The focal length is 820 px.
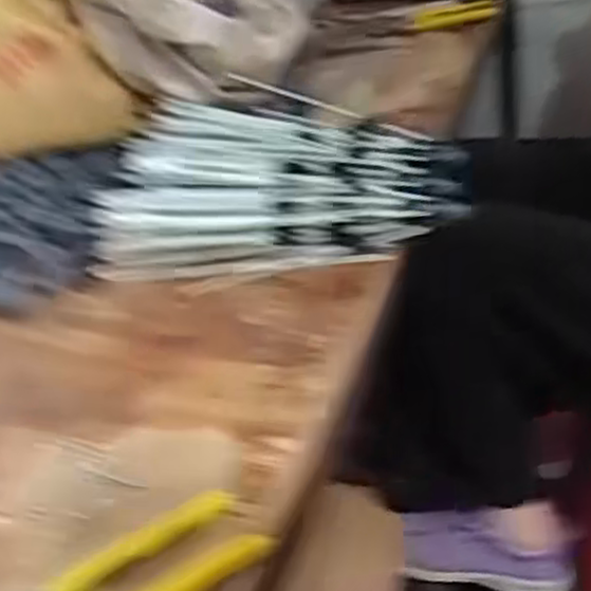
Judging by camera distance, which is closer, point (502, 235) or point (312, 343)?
point (312, 343)

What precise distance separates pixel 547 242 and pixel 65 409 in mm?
590

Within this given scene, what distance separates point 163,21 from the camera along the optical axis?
827 mm

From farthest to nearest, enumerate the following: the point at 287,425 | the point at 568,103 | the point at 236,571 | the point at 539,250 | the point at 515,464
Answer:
the point at 568,103, the point at 515,464, the point at 539,250, the point at 287,425, the point at 236,571

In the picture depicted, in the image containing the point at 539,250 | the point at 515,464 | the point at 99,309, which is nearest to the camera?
the point at 99,309

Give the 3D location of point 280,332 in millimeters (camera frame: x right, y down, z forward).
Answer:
(-11, 27, 606)

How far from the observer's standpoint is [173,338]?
24.51 inches

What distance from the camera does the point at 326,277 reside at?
660 millimetres

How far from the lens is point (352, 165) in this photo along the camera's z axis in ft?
2.394

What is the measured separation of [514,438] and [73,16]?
0.799m

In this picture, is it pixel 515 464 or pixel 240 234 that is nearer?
pixel 240 234

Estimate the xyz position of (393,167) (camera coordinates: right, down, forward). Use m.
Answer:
(0.086, -0.113, 0.730)

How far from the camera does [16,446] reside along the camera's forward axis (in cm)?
54.2

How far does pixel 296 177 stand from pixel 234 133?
0.121 metres

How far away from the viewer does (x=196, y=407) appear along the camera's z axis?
1.784ft

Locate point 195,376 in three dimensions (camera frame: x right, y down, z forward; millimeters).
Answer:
(-71, 57, 575)

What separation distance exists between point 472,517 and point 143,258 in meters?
0.618

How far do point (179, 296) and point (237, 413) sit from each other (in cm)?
17.6

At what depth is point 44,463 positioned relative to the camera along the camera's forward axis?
52.4 centimetres

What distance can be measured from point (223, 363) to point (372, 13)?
85.7cm

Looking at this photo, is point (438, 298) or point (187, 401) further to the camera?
point (438, 298)

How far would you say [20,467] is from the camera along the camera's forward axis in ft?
1.724

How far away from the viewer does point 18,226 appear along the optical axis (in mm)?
795
